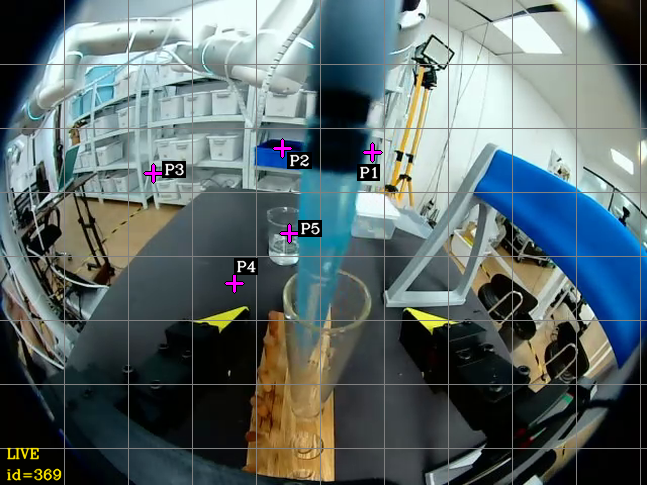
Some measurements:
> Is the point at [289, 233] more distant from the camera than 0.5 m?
No.
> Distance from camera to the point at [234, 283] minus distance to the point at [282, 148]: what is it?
Roughly -1.70 m.
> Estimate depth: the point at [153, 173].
Roughly 1.61 m.
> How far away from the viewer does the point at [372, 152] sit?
Roughly 2.08 m.
